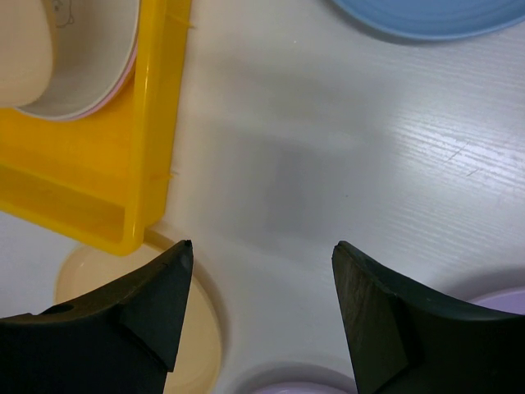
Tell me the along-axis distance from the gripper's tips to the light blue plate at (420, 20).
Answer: 143 mm in the pointing direction.
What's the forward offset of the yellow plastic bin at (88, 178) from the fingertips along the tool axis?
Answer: About 150 mm, forward only.
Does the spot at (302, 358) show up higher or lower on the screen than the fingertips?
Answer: The spot at (302, 358) is lower in the image.
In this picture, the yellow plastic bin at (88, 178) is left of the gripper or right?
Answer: My answer: left.
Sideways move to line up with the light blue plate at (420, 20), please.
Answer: About 103 mm to the right, I think.
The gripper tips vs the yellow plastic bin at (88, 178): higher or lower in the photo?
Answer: In the photo, the gripper tips appear lower than the yellow plastic bin at (88, 178).
